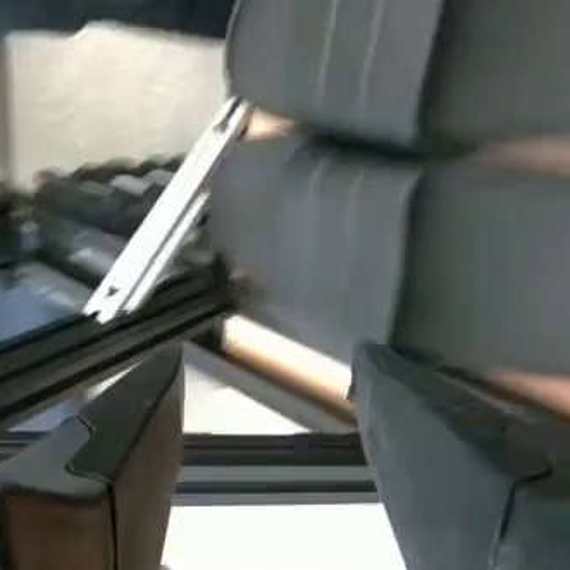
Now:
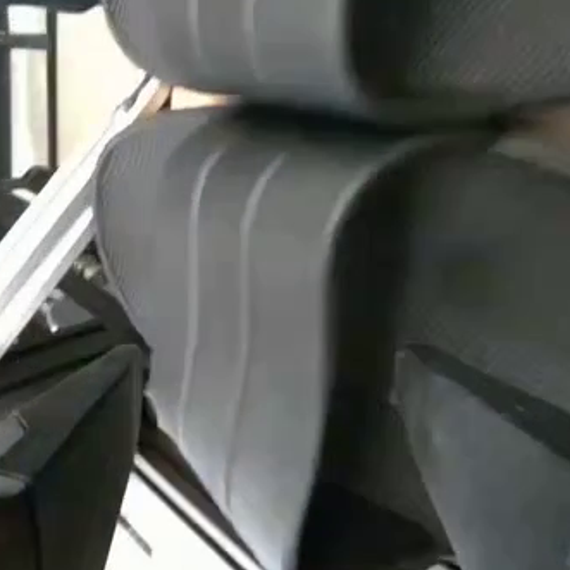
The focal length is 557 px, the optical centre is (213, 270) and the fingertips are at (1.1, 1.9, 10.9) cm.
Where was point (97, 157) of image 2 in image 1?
[208, 163]
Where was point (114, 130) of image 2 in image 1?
[215, 144]
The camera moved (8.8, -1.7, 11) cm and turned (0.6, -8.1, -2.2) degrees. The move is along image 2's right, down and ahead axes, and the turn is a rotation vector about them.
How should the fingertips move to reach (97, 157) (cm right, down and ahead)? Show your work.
Same point in image 1: (208, 163)
Lens distortion: small
With the camera's turn undone = (208, 163) rotated by (-0.6, 8.1, 2.2) degrees = (291, 169)
Disparity in x = 291 - 97 = 194 px
Pixels from centre = 291 - 213 = 78 px
Depth = (focal length * move right - pixels from centre * move ahead) / disparity = (557 * 8.8 - 78 * 11) / 194 = (4901.6 - 858) / 194 = 4043.6 / 194 = 20.8 cm
Right of the camera = (x - centre x) * depth / focal length = (97 - 213) * 20.8 / 557 = -4.3 cm
Down from the camera = (y - centre y) * depth / focal length = (157 - 270) * 20.8 / 557 = -4.2 cm
Offset = (right, down, depth) - fingertips = (-4.3, -4.2, 20.8) - (1.1, 1.9, 10.9) = (-5.4, -6.1, 9.9) cm
Between the fingers? no
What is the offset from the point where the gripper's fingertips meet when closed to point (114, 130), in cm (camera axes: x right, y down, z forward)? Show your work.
Same point in image 1: (215, 144)
Lens distortion: small
With the camera's turn undone = (215, 144) rotated by (-0.6, 8.1, 2.2) degrees = (299, 150)
Disparity in x = 299 - 114 = 185 px
Pixels from centre = 299 - 213 = 86 px
Depth = (focal length * move right - pixels from centre * move ahead) / disparity = (557 * 8.8 - 86 * 11) / 185 = (4901.6 - 946) / 185 = 3955.6 / 185 = 21.4 cm
Right of the camera = (x - centre x) * depth / focal length = (114 - 213) * 21.4 / 557 = -3.8 cm
Down from the camera = (y - centre y) * depth / focal length = (130 - 270) * 21.4 / 557 = -5.4 cm
Offset = (right, down, depth) - fingertips = (-3.8, -5.4, 21.4) - (1.1, 1.9, 10.9) = (-4.9, -7.3, 10.5) cm
Between the fingers? no
